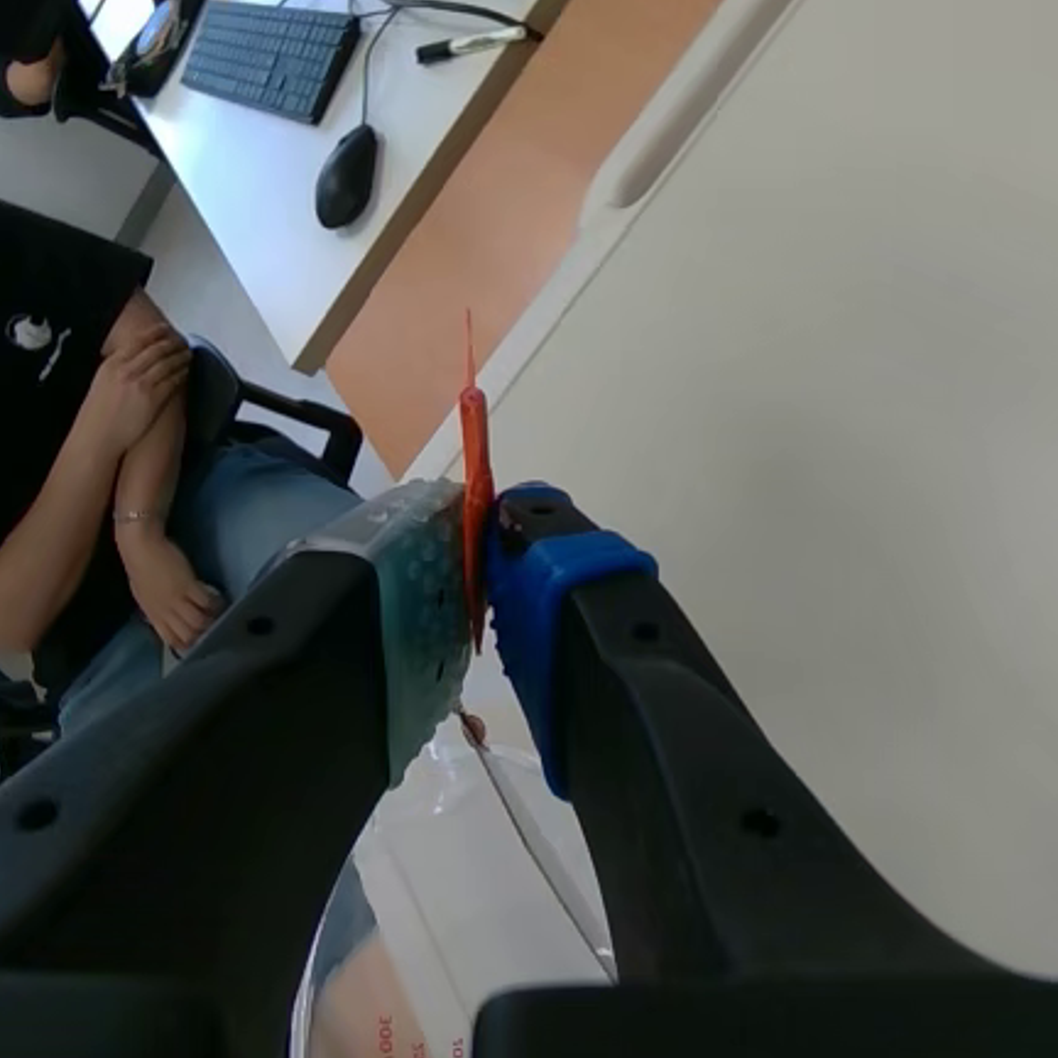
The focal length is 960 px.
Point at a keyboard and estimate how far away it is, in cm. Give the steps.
Pixel: (270, 60)
Opposite edges: (256, 106), (285, 7)
Size in the image = sqrt((285 - 256)^2 + (106 - 7)^2) = 103 px
Actual size: about 11.6 cm
Depth = focal length * actual size / size in the image = 960 * 11.6 / 103 = 108.1 cm
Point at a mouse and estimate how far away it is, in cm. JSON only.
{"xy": [346, 182], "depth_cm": 84.4}
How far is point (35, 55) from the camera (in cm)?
107.9
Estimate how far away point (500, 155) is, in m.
0.753
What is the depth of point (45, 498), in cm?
107.8
